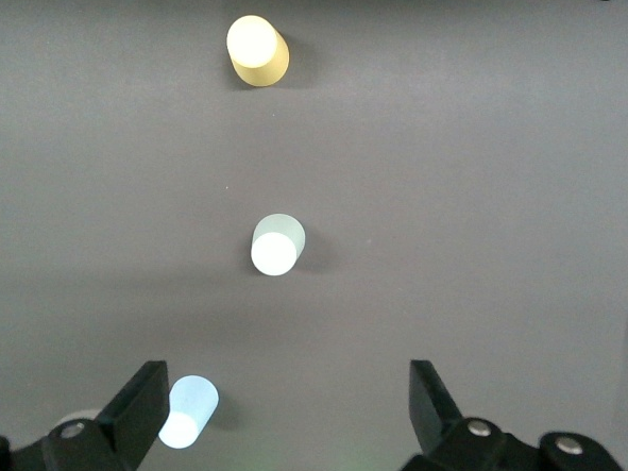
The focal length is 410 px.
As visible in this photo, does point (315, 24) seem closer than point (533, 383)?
Yes

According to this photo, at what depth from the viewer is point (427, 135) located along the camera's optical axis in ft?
1.845

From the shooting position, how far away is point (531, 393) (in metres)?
0.646

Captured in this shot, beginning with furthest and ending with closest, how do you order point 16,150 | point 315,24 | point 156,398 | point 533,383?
point 533,383 → point 16,150 → point 315,24 → point 156,398

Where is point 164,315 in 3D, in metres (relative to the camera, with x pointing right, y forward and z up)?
(-0.227, 0.619, -0.121)

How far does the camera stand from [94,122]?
0.558m

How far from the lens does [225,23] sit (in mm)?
531

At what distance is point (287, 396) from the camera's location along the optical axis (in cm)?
64.8

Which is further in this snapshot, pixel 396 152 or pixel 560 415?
pixel 560 415

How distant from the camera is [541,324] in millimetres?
622

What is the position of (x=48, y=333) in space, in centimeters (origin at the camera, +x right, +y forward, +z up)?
(-41.1, 62.6, -15.1)

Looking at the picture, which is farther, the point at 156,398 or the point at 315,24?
the point at 315,24

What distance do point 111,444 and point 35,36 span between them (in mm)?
619

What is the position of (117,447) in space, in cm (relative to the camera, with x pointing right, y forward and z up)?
(-5.5, 11.5, -6.0)

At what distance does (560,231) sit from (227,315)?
500 millimetres

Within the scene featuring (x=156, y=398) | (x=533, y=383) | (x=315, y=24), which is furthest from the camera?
(x=533, y=383)

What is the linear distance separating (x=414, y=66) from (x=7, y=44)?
54.5cm

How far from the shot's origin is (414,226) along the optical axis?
0.590 m

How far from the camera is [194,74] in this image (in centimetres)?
54.5

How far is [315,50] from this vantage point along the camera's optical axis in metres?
0.539

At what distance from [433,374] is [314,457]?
622 mm

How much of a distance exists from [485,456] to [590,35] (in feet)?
2.065

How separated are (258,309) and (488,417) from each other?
1.319ft
